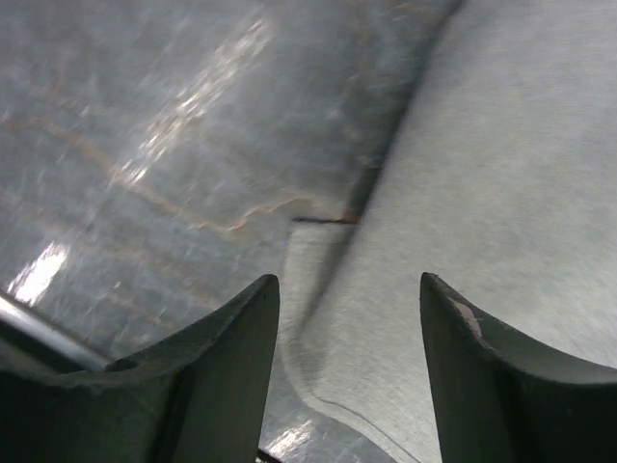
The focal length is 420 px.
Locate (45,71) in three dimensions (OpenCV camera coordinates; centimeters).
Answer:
(-10.9, -6.6, 18.5)

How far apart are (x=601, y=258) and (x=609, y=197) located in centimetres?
3.6

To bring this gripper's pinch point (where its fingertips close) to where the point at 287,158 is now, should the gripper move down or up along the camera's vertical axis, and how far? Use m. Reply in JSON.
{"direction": "up", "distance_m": 0.053}

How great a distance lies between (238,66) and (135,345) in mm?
159

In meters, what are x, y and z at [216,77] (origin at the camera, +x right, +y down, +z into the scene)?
(-0.039, -0.066, 0.185)

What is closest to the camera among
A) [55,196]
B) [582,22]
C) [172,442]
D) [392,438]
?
[172,442]

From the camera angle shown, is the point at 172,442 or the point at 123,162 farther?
the point at 123,162

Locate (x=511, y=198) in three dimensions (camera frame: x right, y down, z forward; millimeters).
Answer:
(105, -17, 205)

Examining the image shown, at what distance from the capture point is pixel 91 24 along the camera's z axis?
0.582ft

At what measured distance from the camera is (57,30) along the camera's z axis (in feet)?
0.59

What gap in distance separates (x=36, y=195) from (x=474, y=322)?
202mm

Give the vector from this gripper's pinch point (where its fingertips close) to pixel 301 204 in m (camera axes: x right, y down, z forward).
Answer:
(-0.017, -0.033, 0.058)

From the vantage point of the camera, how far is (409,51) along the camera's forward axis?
17.9 cm

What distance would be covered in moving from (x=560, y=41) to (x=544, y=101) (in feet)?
0.09

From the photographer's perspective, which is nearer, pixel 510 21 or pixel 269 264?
pixel 510 21

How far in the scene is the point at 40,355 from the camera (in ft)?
0.79

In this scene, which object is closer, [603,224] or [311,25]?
[311,25]

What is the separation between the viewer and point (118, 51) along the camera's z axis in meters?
0.18

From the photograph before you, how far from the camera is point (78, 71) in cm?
18.5

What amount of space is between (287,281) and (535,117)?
149 mm

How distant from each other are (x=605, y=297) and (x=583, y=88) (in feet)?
0.41

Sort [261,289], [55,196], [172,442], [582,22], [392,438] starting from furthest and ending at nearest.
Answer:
[392,438] → [55,196] → [582,22] → [261,289] → [172,442]

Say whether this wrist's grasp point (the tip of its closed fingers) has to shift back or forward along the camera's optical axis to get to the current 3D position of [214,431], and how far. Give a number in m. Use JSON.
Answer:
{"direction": "back", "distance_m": 0.067}

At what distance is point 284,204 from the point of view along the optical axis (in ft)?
0.68

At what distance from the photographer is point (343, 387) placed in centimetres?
25.3

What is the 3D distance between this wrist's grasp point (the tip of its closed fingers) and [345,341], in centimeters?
10.1

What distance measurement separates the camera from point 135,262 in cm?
21.9
